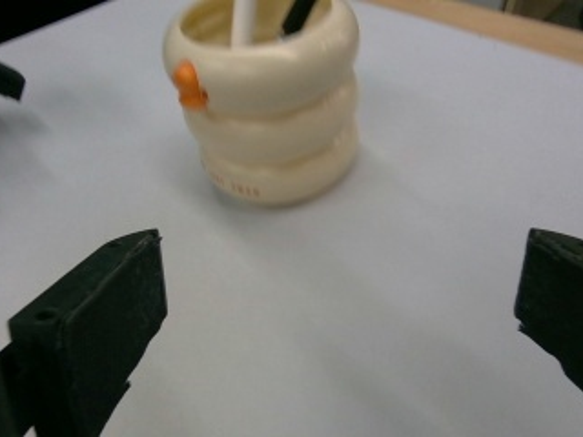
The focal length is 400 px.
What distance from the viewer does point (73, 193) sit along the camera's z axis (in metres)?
0.274

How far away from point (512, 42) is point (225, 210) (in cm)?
32.8

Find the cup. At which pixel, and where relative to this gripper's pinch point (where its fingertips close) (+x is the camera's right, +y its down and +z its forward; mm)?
(270, 101), offset (-22, -62, 68)

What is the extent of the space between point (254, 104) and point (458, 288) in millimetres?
135

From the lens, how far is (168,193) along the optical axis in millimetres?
263

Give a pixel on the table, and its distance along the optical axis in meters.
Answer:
(465,182), 0.241 meters

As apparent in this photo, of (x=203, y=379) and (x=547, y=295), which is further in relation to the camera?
(x=203, y=379)

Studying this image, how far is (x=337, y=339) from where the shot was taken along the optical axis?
0.616 ft

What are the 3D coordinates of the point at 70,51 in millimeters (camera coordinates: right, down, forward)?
(-231, -174, 417)

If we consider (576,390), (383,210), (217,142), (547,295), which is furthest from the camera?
(383,210)

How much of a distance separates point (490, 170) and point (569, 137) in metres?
0.065

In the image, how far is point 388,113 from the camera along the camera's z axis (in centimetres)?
29.2

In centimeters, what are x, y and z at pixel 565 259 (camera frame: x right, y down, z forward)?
(5.5, 0.8, 7.7)

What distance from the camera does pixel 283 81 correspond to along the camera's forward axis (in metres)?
0.174

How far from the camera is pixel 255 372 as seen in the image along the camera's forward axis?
0.182 meters

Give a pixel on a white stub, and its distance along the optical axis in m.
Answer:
[243,22], 0.201 m

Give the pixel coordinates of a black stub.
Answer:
[299, 15]

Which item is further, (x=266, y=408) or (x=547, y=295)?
(x=266, y=408)

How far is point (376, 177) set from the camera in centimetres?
25.2

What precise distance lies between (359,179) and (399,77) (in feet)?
0.397

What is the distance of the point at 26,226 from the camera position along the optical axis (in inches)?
10.19
